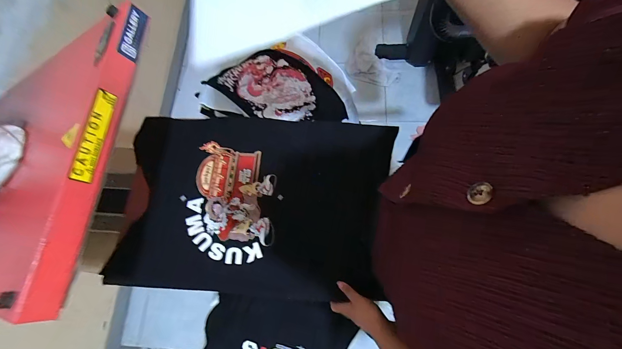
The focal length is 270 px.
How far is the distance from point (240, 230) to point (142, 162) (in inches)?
12.35

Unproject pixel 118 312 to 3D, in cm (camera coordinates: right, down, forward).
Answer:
(-92.5, 66.2, 130.9)

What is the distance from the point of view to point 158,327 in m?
1.26

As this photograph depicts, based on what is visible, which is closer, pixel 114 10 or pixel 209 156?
pixel 114 10

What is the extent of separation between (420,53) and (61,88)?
1.77 meters

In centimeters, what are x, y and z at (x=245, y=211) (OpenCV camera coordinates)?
(-15.2, 8.7, 63.5)

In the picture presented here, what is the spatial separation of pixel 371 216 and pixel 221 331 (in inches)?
21.28

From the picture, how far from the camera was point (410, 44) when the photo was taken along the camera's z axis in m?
1.64

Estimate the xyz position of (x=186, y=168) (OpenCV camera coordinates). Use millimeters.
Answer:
(-312, -14, 683)

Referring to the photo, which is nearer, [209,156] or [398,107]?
[209,156]

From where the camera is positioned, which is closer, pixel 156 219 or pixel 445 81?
pixel 156 219

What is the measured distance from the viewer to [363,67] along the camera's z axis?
63.77 inches

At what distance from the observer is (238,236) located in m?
0.62

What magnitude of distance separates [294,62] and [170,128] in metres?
0.49

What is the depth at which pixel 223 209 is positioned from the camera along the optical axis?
0.64m

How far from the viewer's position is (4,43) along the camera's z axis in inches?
34.15

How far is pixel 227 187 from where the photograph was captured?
0.65 meters

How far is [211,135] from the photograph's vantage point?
2.331 ft

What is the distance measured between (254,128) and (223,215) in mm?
243

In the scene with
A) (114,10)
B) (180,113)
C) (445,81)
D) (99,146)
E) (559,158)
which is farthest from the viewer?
(445,81)

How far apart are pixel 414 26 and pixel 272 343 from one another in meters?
1.67

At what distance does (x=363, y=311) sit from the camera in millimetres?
534

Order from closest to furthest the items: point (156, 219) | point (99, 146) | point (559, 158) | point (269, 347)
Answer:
point (559, 158) → point (99, 146) → point (156, 219) → point (269, 347)
